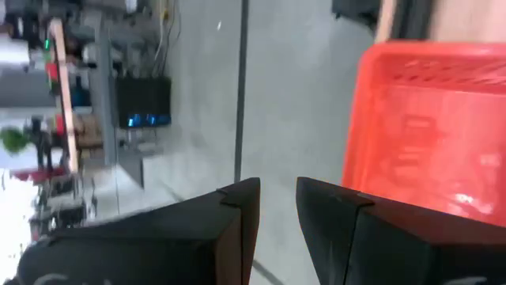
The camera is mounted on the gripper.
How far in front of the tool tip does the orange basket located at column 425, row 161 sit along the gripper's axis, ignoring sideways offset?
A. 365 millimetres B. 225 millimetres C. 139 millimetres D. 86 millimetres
D. 86 millimetres

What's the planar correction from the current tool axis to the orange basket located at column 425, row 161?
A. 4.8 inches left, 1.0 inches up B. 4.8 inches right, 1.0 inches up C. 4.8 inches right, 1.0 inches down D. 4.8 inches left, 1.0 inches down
C. 4.8 inches right, 1.0 inches down

